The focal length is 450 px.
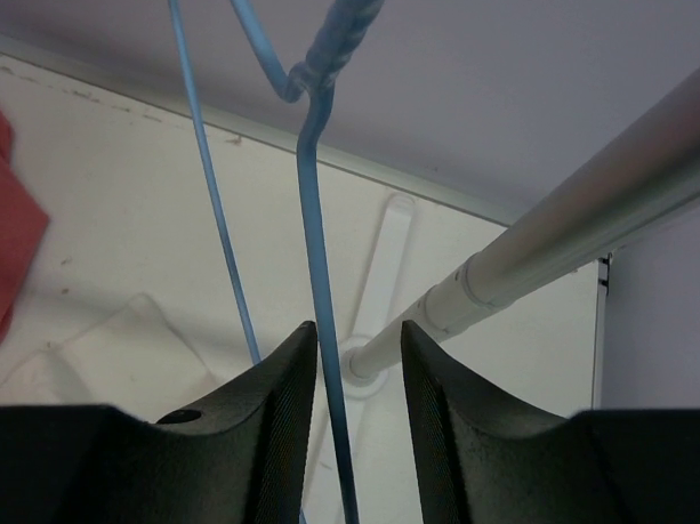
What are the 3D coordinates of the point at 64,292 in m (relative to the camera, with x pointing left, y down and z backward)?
(0.252, 0.027, -0.400)

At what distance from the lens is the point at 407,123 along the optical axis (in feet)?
1.50

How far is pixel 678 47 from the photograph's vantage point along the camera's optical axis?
314 millimetres

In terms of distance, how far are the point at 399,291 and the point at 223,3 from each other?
30.7cm

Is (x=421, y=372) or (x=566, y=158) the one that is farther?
(x=566, y=158)

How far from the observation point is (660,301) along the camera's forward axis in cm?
49.0

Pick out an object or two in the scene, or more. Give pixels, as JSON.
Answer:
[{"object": "hanger", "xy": [311, 238]}]

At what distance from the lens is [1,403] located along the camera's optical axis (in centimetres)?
36.3

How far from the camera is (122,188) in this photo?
440 millimetres

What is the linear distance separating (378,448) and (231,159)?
0.33 metres

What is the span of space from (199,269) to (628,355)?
0.48m

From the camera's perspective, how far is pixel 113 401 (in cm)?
38.2

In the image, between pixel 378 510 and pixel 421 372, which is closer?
pixel 421 372

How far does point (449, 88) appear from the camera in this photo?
40.2 centimetres

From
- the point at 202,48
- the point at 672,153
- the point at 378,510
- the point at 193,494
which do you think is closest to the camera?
the point at 193,494

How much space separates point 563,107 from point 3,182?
1.618 ft

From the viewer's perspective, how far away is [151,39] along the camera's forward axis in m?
0.44

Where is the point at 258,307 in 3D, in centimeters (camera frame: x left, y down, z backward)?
(8.7, 4.4, -43.3)
